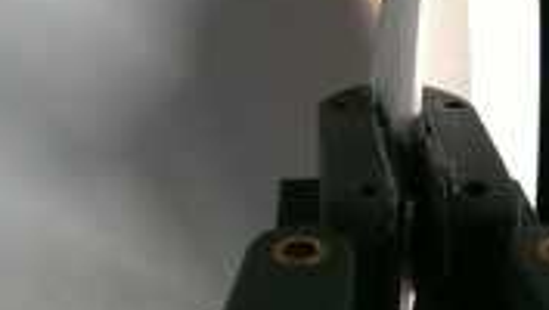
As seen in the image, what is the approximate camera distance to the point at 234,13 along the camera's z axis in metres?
0.182

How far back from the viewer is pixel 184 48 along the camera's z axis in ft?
0.530

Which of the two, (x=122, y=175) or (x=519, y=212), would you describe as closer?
(x=519, y=212)

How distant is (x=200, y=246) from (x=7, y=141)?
56 mm

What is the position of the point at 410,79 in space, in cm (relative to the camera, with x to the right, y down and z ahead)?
(2.3, -1.3, 11.3)

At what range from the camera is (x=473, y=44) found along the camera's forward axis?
0.226 metres

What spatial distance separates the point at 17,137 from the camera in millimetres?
120

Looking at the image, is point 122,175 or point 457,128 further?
point 122,175

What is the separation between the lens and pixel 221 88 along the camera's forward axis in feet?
0.570

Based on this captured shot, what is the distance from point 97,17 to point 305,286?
9.1 cm

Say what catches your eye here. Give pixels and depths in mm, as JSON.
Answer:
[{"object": "plate", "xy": [466, 10], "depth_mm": 221}]

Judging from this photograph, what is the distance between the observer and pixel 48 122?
126 mm

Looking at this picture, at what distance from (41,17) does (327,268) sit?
0.084 meters

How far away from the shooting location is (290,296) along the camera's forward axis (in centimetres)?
6.5

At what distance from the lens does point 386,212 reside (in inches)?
3.20

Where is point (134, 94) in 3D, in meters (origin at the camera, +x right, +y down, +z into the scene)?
(-0.029, -0.013, 0.146)

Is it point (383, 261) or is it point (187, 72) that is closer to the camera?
point (383, 261)
